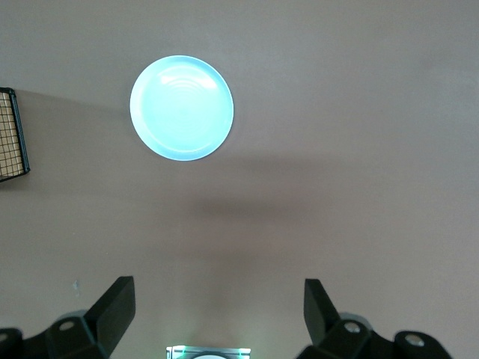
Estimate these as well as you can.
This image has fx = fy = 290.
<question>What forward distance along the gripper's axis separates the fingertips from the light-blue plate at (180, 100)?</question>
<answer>390 mm along the approach axis.</answer>
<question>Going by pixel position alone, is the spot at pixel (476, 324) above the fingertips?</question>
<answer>No.</answer>
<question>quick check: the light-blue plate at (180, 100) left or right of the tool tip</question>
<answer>Going by the photo, left.</answer>
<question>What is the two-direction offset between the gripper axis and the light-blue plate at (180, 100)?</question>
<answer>Move the gripper 97 mm left and 163 mm up.</answer>
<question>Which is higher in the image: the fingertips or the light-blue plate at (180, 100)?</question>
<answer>In the image, the light-blue plate at (180, 100) appears higher than the fingertips.</answer>
